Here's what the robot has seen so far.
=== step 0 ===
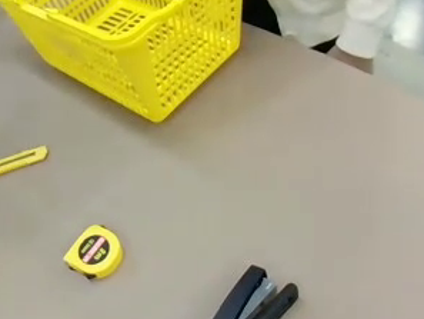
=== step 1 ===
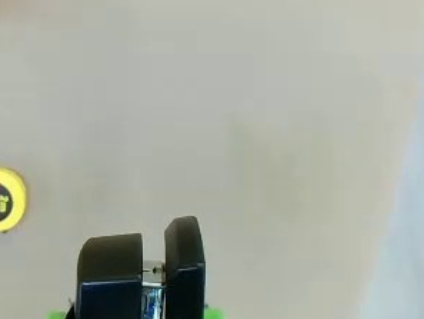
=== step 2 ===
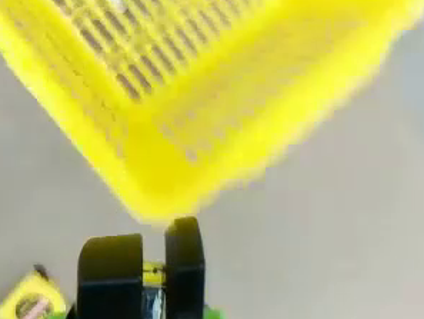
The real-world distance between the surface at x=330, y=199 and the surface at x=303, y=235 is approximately 5 cm.
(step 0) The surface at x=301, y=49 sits 76 cm from the camera.
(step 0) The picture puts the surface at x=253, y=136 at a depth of 68 cm.
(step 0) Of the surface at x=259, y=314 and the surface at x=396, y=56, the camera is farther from the surface at x=396, y=56.
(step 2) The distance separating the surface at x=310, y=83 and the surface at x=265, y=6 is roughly 20 cm.
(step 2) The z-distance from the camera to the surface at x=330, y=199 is 54 cm.
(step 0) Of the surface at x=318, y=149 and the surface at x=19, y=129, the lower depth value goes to the surface at x=318, y=149.
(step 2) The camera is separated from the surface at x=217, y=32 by 48 cm.
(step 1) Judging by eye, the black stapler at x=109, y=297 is 11 cm from the camera.
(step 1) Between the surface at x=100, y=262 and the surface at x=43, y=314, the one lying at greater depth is the surface at x=43, y=314.
